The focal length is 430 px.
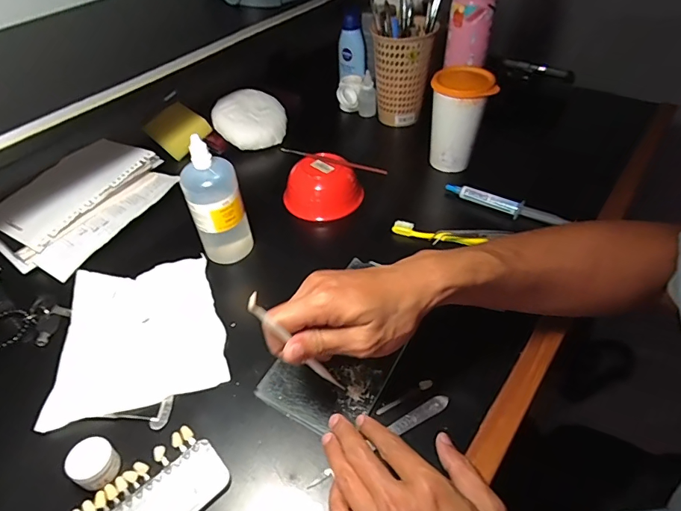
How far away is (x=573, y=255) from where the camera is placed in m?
0.355

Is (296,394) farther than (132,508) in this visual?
Yes

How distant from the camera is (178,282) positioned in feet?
1.570

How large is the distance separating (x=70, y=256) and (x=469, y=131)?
0.536 m

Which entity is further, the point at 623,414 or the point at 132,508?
the point at 623,414

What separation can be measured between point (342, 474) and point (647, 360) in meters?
1.245

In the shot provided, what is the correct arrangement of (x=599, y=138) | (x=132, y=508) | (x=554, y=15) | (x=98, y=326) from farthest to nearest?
(x=554, y=15)
(x=599, y=138)
(x=98, y=326)
(x=132, y=508)

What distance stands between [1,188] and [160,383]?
1.360 feet

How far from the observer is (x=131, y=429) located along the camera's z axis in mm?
365

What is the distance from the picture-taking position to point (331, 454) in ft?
1.112

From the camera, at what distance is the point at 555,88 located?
2.523 ft

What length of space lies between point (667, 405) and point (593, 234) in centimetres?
104.3

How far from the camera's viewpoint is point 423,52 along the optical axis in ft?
2.107

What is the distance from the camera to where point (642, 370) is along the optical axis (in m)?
1.232

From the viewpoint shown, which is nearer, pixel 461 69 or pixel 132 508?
pixel 132 508

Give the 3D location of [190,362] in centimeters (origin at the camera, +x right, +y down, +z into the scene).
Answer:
(-15.2, 10.8, 41.8)

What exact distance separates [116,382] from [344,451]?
0.235 meters

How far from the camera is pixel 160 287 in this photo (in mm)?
474

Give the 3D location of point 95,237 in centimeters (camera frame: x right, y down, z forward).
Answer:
(-31.6, -2.2, 52.6)

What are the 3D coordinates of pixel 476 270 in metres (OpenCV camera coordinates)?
(0.104, 0.012, 0.338)

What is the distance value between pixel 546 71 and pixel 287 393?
68.0 centimetres

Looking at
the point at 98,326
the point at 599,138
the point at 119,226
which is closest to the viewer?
the point at 98,326

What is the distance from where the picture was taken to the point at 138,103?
0.689 metres
